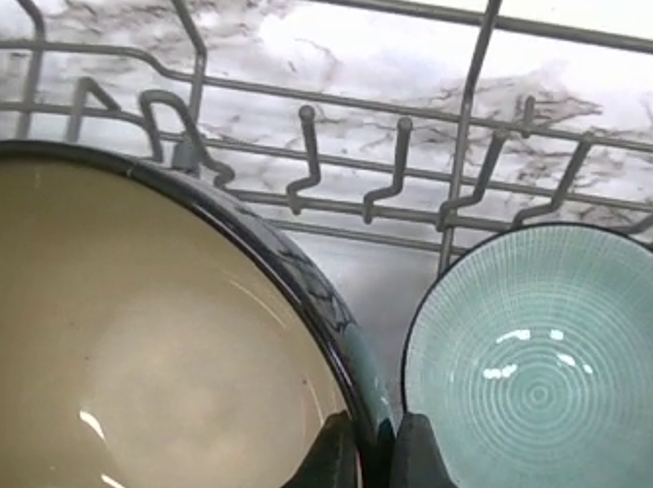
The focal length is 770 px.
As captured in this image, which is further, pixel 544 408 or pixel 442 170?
pixel 442 170

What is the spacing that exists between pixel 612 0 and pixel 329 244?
0.587ft

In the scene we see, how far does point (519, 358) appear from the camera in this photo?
285mm

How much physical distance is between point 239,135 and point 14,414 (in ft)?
0.715

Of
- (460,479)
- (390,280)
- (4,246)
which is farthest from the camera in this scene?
(390,280)

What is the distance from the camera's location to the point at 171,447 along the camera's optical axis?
16.9cm

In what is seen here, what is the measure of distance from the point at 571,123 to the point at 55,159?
0.275m

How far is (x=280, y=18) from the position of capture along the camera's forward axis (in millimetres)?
378

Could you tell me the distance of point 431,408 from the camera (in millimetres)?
271

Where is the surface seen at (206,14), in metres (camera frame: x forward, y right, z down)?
(0.381, -0.055, -0.106)

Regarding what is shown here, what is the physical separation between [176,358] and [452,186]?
8.31 inches

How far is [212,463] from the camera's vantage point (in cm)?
16.7

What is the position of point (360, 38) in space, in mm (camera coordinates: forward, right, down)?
(373, 17, -96)

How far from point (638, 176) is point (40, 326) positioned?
0.277 meters

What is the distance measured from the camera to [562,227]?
0.272m

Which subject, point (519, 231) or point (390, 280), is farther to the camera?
point (390, 280)

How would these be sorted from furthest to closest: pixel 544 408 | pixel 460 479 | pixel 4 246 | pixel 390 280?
pixel 390 280, pixel 544 408, pixel 460 479, pixel 4 246

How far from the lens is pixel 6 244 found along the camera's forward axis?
154 millimetres

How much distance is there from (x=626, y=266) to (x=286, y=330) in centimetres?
16.8

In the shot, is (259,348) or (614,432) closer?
(259,348)

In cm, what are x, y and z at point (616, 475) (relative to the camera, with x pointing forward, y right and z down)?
(25.5, 10.3, 8.2)

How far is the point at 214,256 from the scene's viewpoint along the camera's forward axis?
0.149 meters

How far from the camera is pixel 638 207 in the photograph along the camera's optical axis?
343 mm
